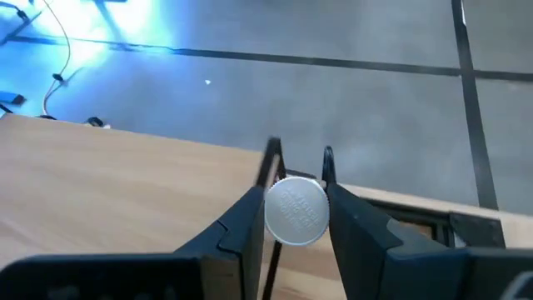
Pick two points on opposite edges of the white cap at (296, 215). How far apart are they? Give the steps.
Actual size ~ 2.6 cm
Opposite edges: (296, 177), (296, 245)
Size in pixels = 245 - 177 = 68 px
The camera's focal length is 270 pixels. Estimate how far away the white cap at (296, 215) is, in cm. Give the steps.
Distance from the camera = focal length * actual size / size in pixels = 270 * 2.6 / 68 = 10.3 cm
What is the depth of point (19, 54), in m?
2.29
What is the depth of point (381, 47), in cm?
184.5
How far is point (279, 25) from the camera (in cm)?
209.8
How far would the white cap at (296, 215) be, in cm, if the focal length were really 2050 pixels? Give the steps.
Distance from the camera = focal length * actual size / size in pixels = 2050 * 2.6 / 68 = 78.4 cm
